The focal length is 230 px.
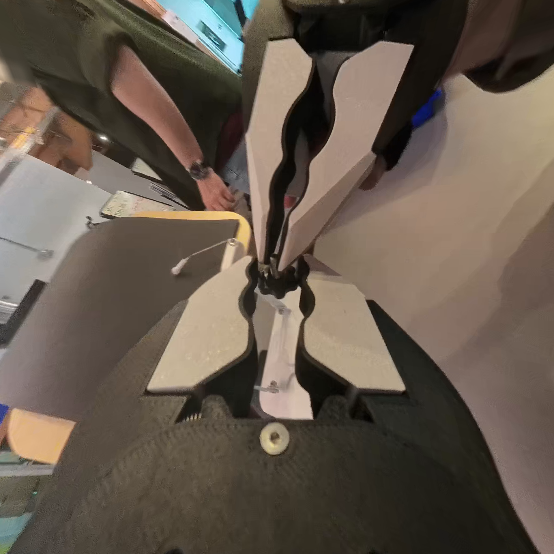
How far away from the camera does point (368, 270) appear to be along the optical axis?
0.343 m

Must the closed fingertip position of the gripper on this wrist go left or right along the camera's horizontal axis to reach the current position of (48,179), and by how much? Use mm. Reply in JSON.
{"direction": "left", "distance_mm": 3567}

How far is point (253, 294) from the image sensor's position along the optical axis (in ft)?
0.333

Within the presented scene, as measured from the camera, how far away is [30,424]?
253 mm

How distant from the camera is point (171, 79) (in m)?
0.618

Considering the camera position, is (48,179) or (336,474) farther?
(48,179)

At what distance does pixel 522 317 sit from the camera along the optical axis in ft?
0.646

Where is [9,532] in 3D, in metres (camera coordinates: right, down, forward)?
(-3.949, 3.774, 3.437)

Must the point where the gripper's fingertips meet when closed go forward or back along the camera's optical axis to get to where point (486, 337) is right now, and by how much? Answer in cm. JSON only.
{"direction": "forward", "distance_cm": 6.8}

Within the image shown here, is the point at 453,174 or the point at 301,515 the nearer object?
the point at 301,515

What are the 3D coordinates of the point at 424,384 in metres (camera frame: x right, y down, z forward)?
(0.040, 0.029, 0.063)

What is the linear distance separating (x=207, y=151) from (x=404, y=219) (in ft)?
2.241

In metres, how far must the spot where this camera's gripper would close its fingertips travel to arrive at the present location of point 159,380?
0.094

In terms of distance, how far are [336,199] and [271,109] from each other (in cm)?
5.3

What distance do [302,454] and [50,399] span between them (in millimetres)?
356

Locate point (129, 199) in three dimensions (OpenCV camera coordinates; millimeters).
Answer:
(-865, -455, 1360)

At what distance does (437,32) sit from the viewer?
8.7 centimetres

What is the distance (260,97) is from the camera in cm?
11.0

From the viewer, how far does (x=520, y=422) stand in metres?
0.177

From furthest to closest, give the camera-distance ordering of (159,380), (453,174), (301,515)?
(453,174), (159,380), (301,515)

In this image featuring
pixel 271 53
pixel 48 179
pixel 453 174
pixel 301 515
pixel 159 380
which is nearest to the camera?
pixel 301 515

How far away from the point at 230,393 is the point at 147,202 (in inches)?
63.46

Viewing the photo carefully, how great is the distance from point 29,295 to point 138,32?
135.0 centimetres

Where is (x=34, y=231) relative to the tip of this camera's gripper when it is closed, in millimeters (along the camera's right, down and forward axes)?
(-3563, -661, 3272)

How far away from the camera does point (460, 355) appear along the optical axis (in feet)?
0.724

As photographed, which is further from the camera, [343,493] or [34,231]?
[34,231]

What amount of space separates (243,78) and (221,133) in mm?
750
